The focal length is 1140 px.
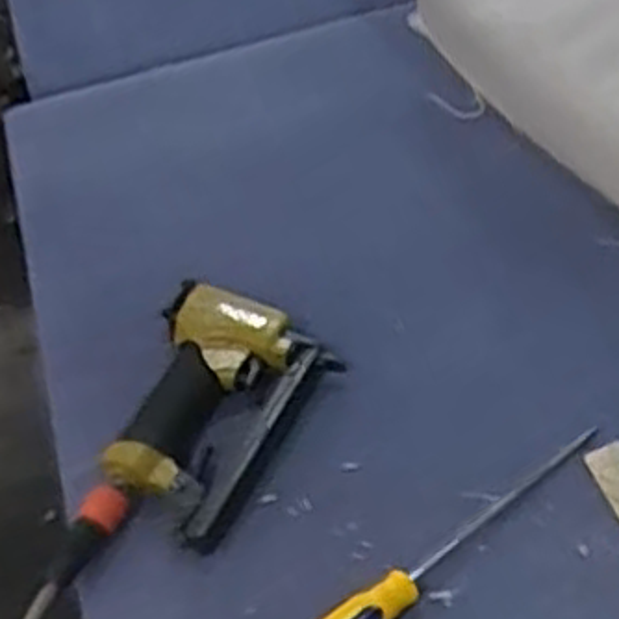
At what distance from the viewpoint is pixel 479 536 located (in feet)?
2.514

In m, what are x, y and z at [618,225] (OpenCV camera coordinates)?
(0.259, -0.071, 0.958)

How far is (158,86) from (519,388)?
544mm

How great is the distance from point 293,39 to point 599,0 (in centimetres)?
33.7

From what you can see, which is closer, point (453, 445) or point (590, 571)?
point (590, 571)

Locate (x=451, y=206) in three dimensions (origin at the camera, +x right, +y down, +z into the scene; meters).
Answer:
(0.127, -0.090, 1.029)

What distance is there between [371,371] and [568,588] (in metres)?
0.233

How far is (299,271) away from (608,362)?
1.018 ft

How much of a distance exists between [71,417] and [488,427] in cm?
31.5

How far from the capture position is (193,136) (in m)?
1.163

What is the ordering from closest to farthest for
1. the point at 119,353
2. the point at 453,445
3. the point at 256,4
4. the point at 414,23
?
the point at 453,445 < the point at 119,353 < the point at 414,23 < the point at 256,4

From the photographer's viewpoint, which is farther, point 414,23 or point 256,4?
point 256,4

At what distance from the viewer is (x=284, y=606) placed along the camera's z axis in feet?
2.474

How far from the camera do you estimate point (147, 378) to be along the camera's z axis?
90.8cm

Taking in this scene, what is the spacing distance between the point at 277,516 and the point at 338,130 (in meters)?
0.472

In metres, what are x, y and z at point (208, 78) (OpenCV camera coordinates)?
(-0.098, -0.227, 1.205)

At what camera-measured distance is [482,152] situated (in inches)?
42.22

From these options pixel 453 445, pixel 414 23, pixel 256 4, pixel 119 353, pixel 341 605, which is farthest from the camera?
pixel 256 4

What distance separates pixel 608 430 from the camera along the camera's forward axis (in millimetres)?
811

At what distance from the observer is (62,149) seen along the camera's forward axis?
1.132 meters

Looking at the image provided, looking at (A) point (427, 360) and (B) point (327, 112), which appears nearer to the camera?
(A) point (427, 360)

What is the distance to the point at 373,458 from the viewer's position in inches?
32.47

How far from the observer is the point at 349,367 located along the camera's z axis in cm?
87.5
